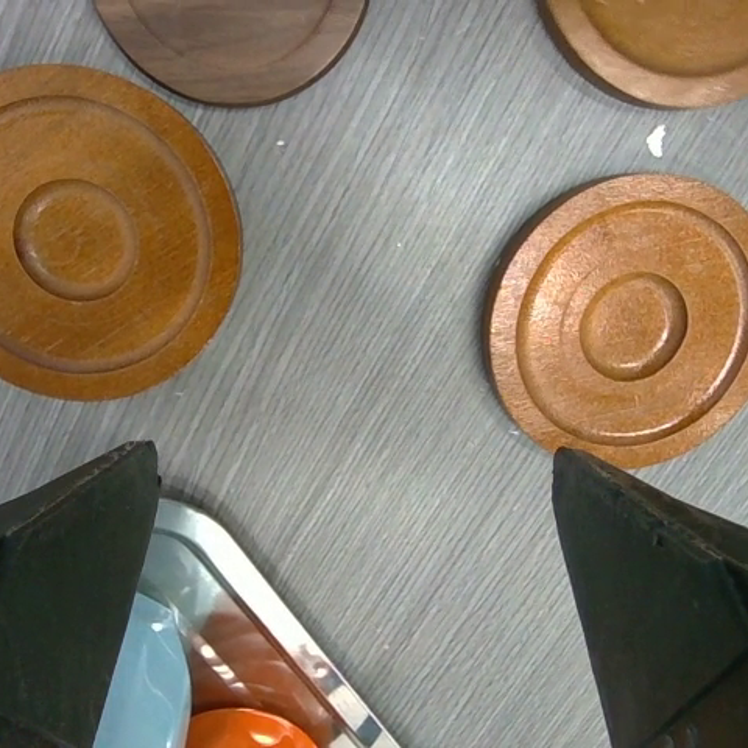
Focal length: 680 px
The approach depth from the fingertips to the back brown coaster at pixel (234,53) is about 133 millimeters.
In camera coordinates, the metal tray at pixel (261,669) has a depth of 282 millimeters.
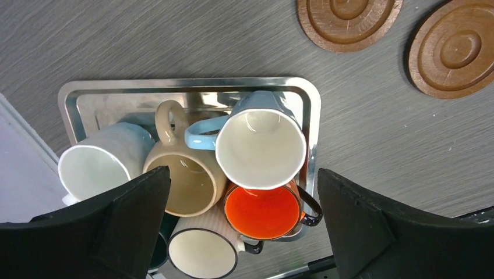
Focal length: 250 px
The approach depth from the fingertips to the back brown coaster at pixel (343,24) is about 194 millimeters.
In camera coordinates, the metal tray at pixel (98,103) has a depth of 345 millimeters.
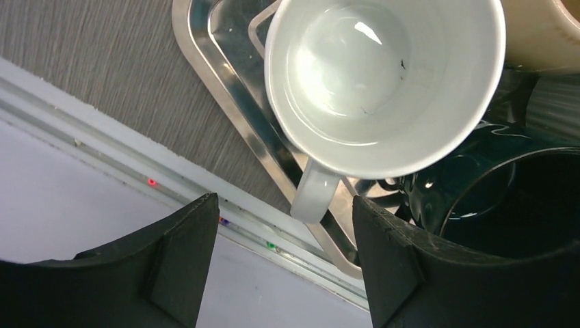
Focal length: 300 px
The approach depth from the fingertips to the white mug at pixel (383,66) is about 90 millimeters.
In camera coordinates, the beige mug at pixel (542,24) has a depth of 105 millimeters.
